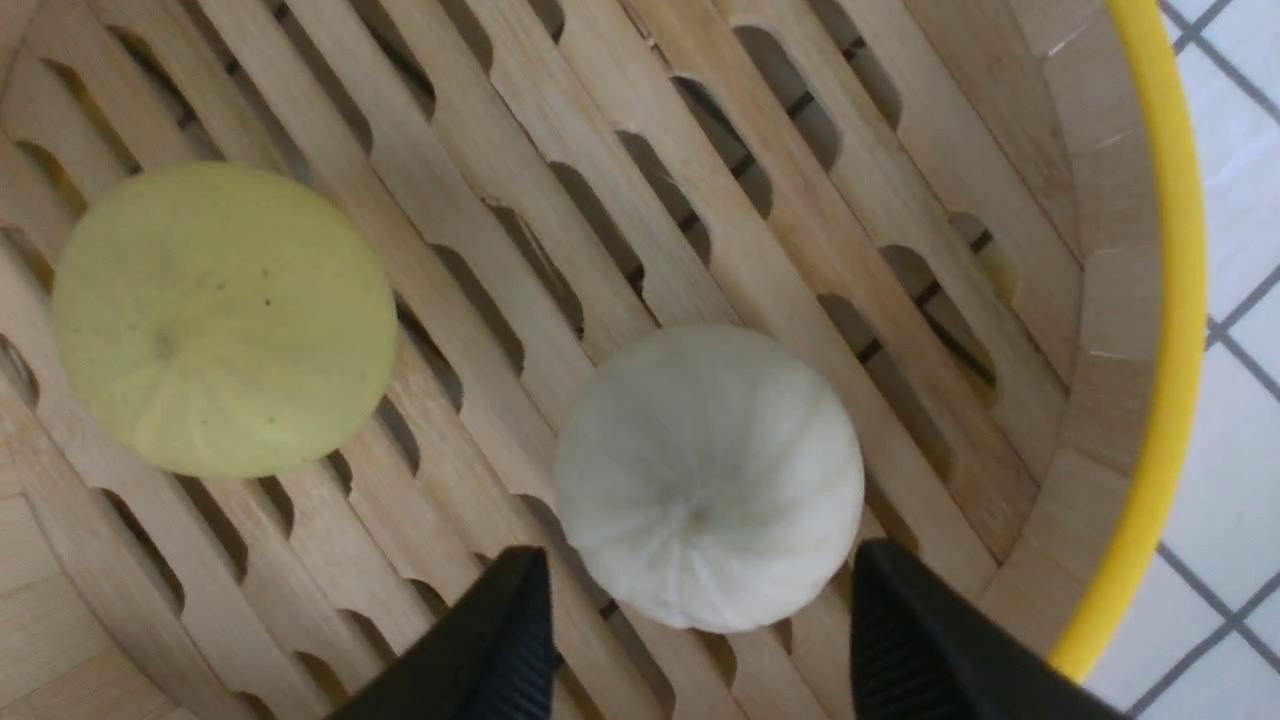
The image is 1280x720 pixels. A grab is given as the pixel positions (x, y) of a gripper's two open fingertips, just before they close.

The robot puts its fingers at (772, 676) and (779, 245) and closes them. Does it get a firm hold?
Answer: Yes

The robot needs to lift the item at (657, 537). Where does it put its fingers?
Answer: [[504, 472], [912, 451]]

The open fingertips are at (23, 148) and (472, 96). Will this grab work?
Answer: No

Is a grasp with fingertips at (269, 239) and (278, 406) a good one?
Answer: No

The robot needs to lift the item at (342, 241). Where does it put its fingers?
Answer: [[269, 518], [278, 124]]

